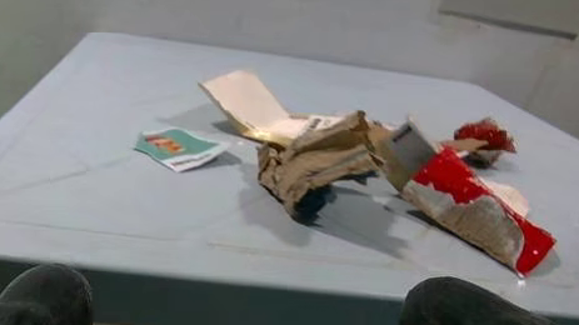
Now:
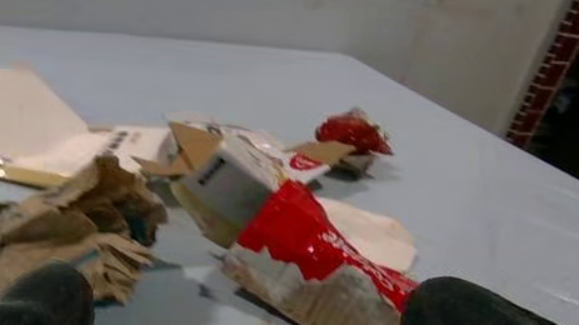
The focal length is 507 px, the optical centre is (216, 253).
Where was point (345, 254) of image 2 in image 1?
[483, 189]
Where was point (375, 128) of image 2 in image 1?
[504, 131]
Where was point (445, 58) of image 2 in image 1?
[570, 92]
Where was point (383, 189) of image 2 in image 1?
[506, 176]
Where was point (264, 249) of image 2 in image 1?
[430, 184]
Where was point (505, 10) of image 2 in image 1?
out of view
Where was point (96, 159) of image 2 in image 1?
[357, 111]
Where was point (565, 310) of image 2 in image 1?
out of view
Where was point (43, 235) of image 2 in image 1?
[328, 146]
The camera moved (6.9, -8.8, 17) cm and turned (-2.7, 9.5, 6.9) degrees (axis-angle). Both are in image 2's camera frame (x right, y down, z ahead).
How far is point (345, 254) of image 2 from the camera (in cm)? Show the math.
In image 1: (483, 189)
Lens distortion: small
With the camera's turn undone = (483, 189) rotated by (2.7, -9.5, -6.9) degrees = (375, 145)
Parallax in y = 145 - 254 = -109 px
Pixels from centre = 145 - 253 = -108 px
Depth = (focal length * move down - pixels from centre * move ahead) / parallax = (507 * (-8.8) - (-108) * 17) / (-109) = (-4461.6 - (-1836)) / (-109) = -2625.6 / (-109) = 24.1 cm
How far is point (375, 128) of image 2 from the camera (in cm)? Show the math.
In image 1: (504, 131)
Lens distortion: small
With the camera's turn undone = (504, 131) rotated by (2.7, -9.5, -6.9) degrees = (388, 88)
Parallax in y = 88 - 128 = -40 px
Pixels from centre = 88 - 253 = -165 px
Depth = (focal length * move down - pixels from centre * move ahead) / parallax = (507 * (-8.8) - (-165) * 17) / (-40) = (-4461.6 - (-2805)) / (-40) = -1656.6 / (-40) = 41.4 cm
